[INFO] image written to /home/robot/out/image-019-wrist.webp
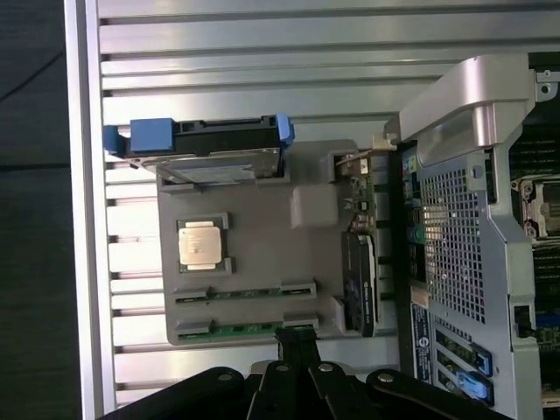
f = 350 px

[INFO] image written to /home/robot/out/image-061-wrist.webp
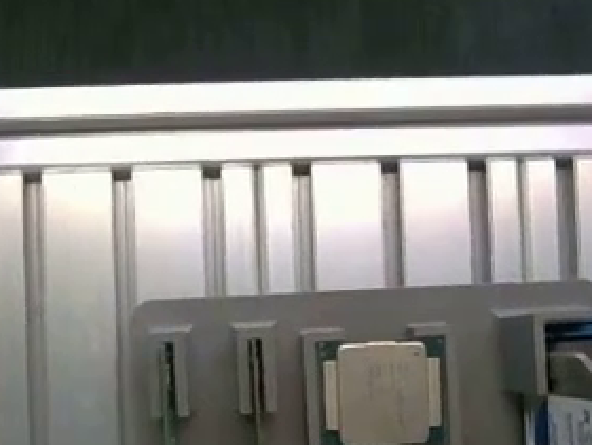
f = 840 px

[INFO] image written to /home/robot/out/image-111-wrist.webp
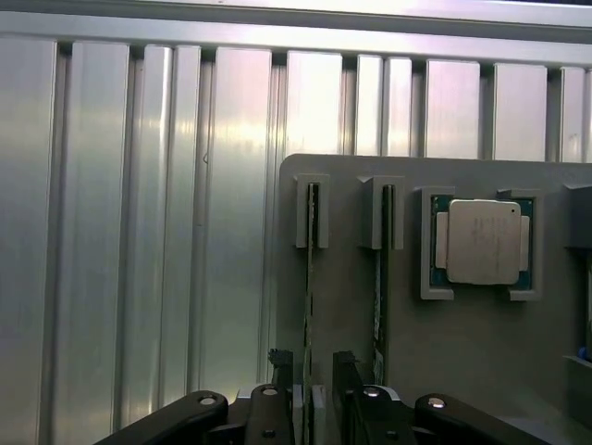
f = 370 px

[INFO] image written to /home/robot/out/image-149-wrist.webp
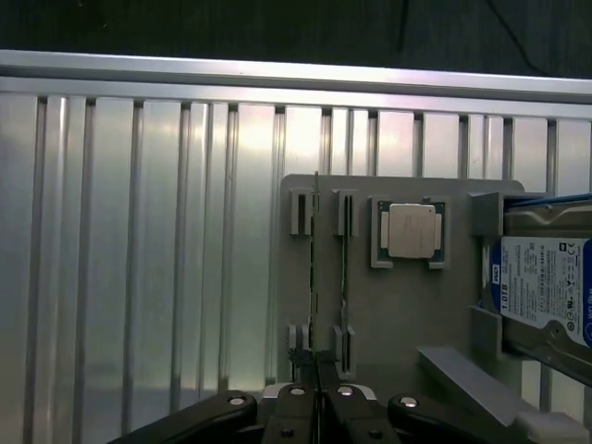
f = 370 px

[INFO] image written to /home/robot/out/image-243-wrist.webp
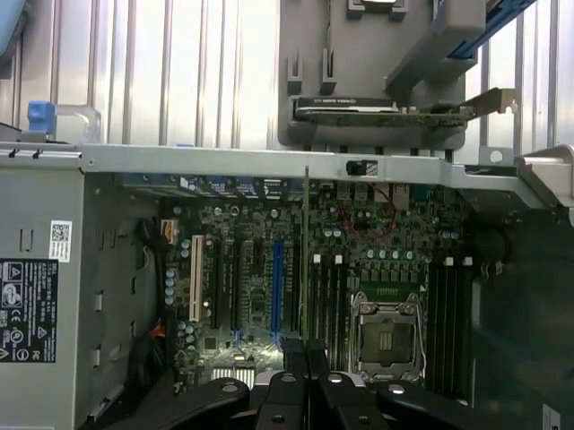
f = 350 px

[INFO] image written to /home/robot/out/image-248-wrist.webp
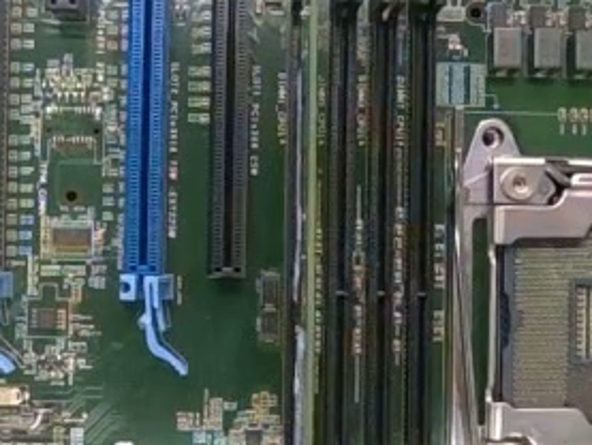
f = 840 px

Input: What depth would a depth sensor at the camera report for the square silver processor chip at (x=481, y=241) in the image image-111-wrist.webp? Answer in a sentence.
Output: The camera is separated from the square silver processor chip at (x=481, y=241) in the image image-111-wrist.webp by 184mm.
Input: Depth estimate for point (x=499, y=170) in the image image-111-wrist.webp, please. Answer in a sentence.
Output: In camera coordinates, point (x=499, y=170) in the image image-111-wrist.webp has a depth of 200mm.
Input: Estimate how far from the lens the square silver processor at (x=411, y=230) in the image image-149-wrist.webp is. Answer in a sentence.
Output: The depth of the square silver processor at (x=411, y=230) in the image image-149-wrist.webp is 290mm.
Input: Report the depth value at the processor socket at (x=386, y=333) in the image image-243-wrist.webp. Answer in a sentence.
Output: The distance between the lens and the processor socket at (x=386, y=333) in the image image-243-wrist.webp is 366mm.
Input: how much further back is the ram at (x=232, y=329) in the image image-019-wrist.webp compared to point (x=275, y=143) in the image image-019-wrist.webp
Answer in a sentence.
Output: Relative to point (x=275, y=143) in the image image-019-wrist.webp, the ram at (x=232, y=329) in the image image-019-wrist.webp is further back by 133mm.
